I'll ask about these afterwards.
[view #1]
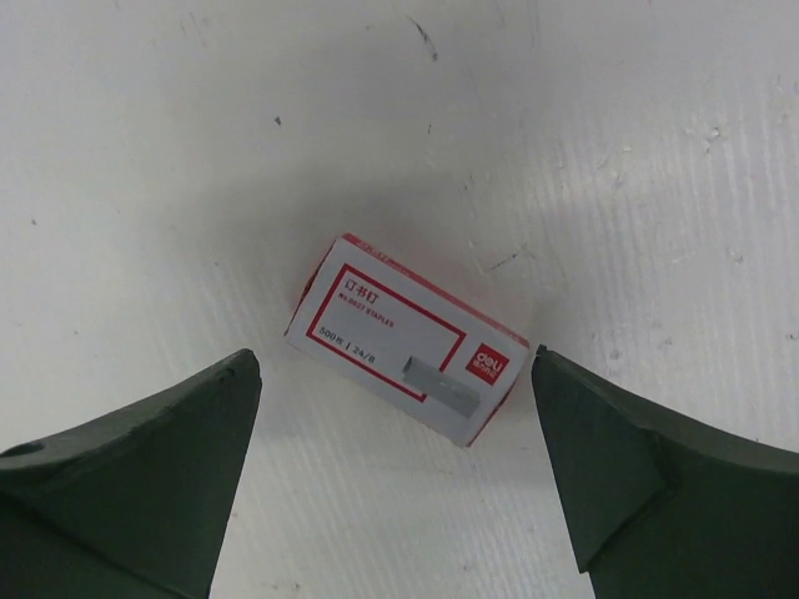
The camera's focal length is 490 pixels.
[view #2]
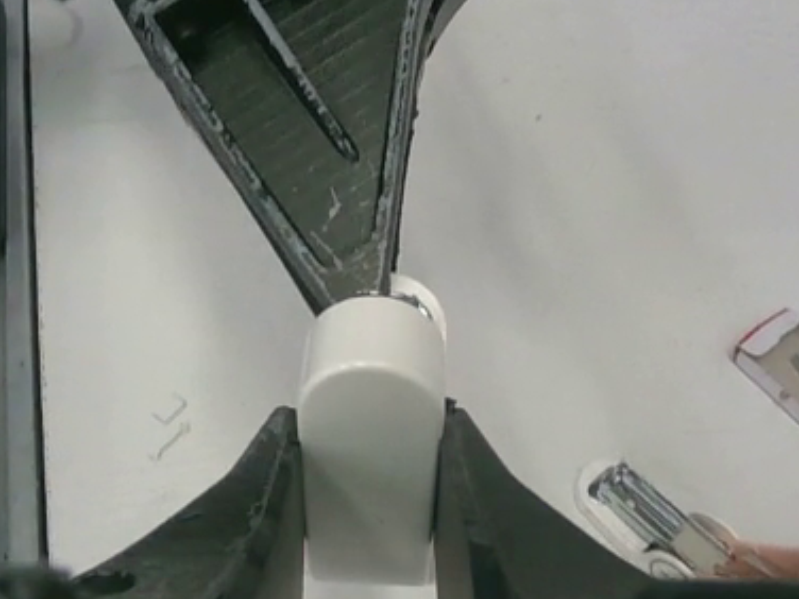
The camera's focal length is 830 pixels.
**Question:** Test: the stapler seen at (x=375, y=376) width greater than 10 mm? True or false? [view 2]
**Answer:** True

